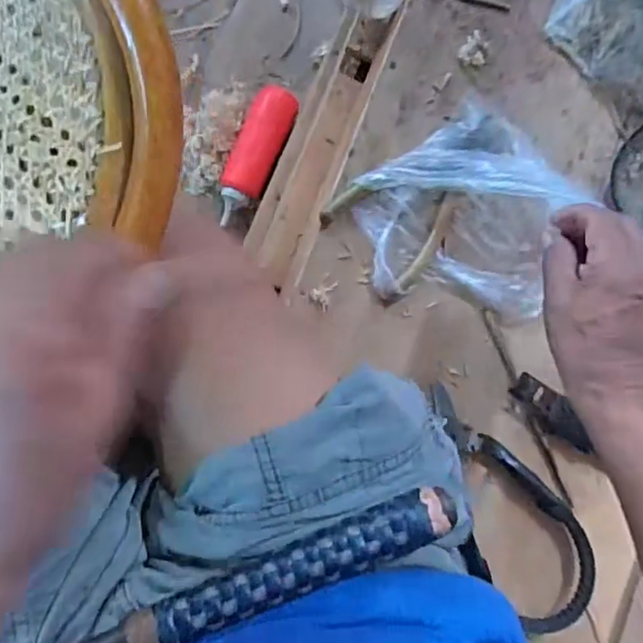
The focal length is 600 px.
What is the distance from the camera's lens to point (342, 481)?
351 mm

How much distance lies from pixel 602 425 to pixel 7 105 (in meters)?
0.387

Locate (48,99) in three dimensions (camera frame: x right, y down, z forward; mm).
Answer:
(-145, -118, 303)

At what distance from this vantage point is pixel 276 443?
0.340 meters

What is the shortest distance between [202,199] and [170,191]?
0.446 metres

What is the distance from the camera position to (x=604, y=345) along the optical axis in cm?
37.3

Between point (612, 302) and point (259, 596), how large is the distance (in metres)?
0.261

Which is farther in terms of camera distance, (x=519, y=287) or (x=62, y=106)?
(x=519, y=287)

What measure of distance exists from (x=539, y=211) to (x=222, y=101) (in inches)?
16.21

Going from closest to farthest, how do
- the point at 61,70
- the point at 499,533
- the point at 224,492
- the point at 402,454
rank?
the point at 61,70
the point at 224,492
the point at 402,454
the point at 499,533

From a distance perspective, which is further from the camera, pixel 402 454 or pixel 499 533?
pixel 499 533

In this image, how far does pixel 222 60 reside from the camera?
743 millimetres

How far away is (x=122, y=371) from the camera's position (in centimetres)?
21.6

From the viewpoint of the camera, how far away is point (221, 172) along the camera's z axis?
0.721 m

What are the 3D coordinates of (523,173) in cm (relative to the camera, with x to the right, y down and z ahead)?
(15.0, -11.2, 45.7)

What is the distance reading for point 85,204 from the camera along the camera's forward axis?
29.9 centimetres

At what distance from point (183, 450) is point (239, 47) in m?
0.581

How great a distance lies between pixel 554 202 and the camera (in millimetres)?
490

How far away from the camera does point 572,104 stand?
0.520m

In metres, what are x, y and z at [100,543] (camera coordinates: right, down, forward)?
(-0.129, 0.129, 0.347)

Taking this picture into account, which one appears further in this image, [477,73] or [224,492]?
[477,73]

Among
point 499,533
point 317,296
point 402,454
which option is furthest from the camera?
point 499,533

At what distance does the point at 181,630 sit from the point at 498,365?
0.323 m
